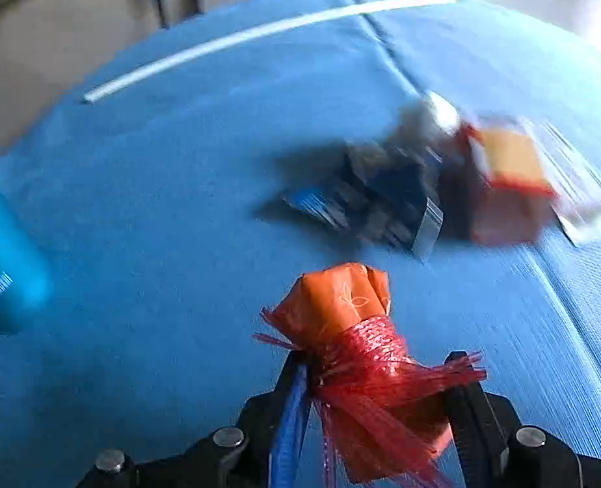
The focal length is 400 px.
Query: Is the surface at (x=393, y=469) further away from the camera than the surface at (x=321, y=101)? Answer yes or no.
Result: No.
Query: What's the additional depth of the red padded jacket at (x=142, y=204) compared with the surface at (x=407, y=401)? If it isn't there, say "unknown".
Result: unknown
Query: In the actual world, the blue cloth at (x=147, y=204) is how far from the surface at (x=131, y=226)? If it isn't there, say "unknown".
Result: 2.0 cm.
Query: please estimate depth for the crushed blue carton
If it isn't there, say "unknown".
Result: 23.0 cm.
